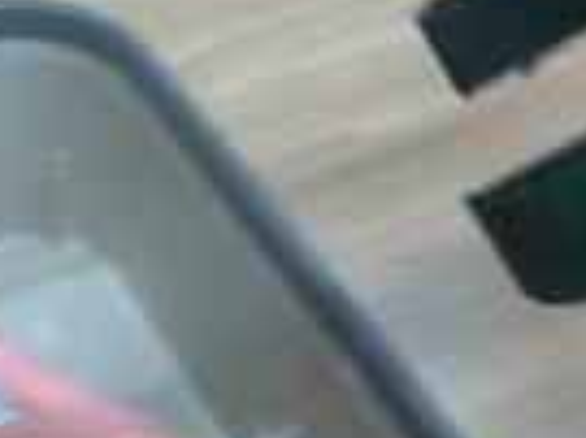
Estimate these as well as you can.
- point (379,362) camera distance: 198mm.
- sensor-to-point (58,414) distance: 151mm.
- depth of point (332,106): 381mm.
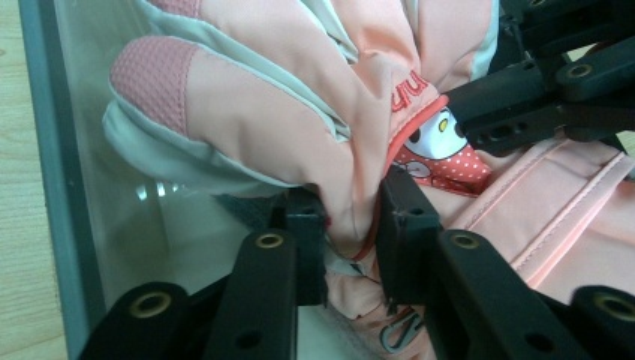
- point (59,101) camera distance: 91mm.
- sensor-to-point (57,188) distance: 81mm.
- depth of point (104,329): 49mm.
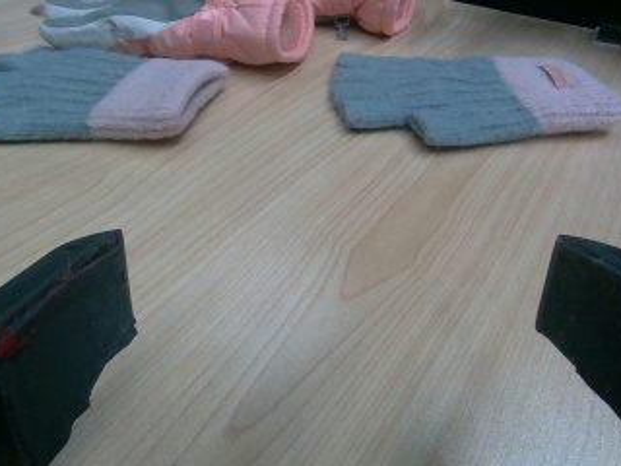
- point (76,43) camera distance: 288mm.
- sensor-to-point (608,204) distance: 197mm.
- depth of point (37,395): 60mm.
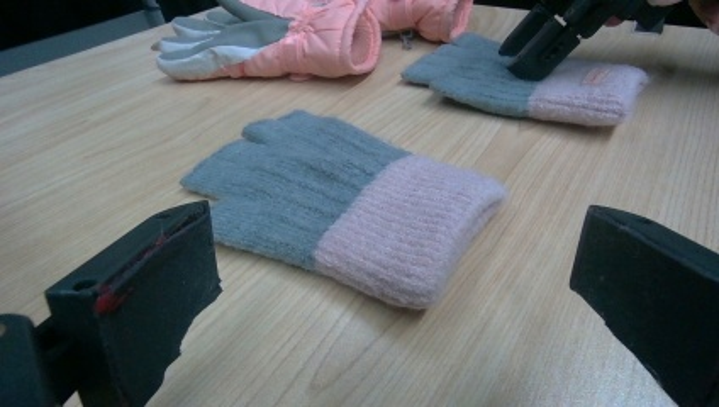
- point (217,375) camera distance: 128mm.
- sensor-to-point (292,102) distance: 280mm.
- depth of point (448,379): 121mm.
